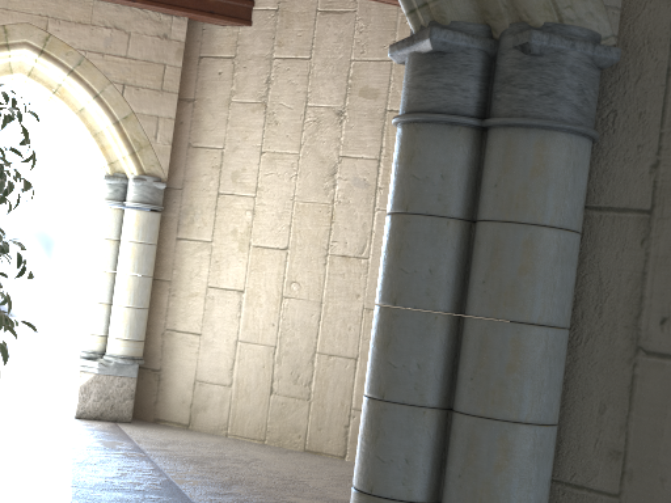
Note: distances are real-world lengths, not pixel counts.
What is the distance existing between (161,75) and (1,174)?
181 inches

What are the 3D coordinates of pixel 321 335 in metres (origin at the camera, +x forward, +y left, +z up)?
(7.91, 0.10, -0.58)

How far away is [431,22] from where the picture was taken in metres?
2.88

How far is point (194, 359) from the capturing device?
8.33 meters

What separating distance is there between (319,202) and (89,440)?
7.37 ft

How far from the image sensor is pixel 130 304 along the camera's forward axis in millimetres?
8207

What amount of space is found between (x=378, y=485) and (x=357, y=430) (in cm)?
495

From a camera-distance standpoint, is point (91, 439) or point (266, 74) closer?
point (91, 439)

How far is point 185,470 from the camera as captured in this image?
6460 mm

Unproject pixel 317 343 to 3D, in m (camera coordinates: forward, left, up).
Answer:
(7.92, 0.12, -0.63)

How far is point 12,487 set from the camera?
17.5 feet

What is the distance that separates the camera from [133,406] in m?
8.21

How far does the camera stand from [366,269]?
25.6 ft

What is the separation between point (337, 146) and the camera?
7998 millimetres

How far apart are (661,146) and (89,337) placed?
6130 mm

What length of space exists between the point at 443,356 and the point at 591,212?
0.52 metres

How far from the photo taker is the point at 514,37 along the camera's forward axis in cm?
279

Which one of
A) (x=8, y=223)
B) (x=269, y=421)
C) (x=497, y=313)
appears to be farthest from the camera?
(x=8, y=223)

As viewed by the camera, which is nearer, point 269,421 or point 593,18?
point 593,18

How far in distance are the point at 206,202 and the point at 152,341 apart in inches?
43.3

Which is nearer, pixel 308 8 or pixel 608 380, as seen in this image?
pixel 608 380

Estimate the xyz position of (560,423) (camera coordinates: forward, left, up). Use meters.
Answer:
(2.88, -0.56, -0.43)

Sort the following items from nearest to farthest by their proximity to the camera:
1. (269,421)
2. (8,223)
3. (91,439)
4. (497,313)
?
(497,313) → (91,439) → (269,421) → (8,223)
